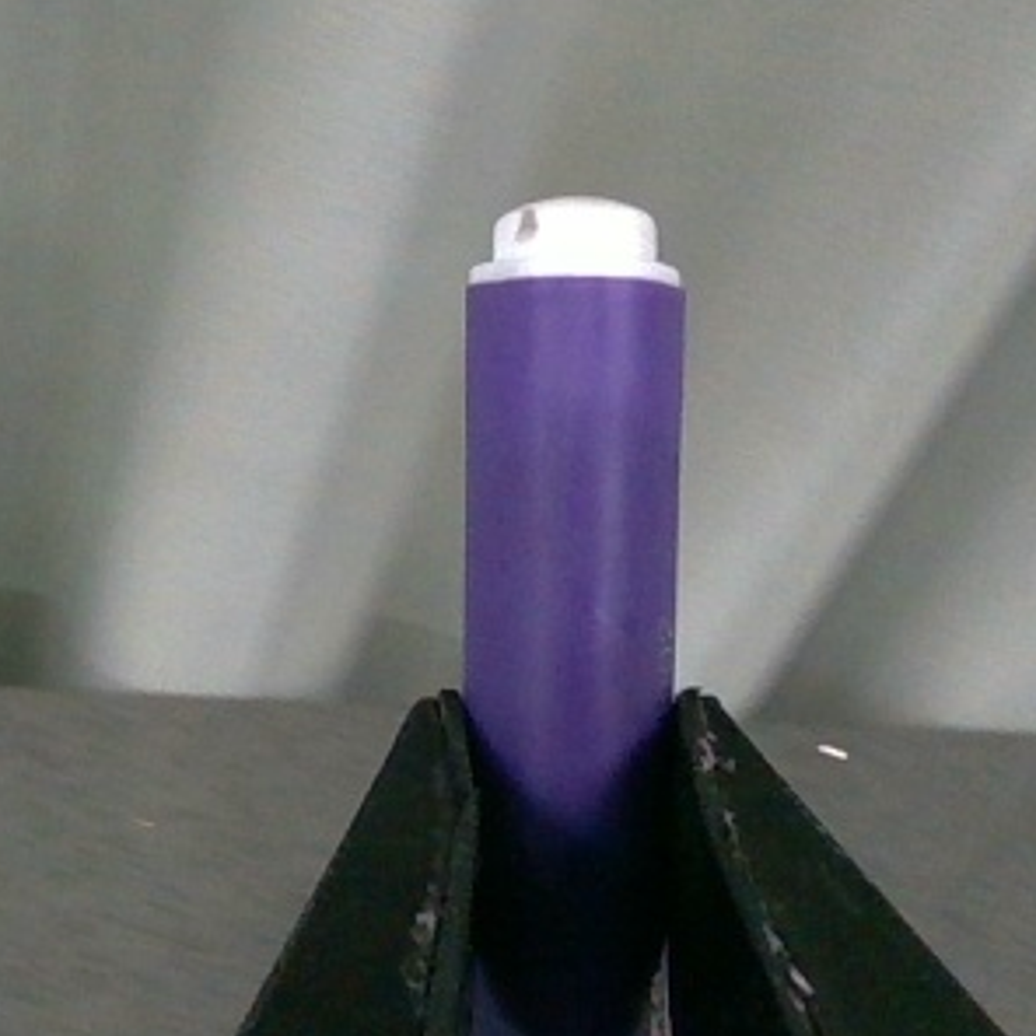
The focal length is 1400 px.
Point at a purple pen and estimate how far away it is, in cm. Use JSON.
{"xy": [579, 302], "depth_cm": 9.2}
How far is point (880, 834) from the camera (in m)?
0.487
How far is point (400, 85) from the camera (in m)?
0.301
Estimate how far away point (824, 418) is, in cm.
39.6
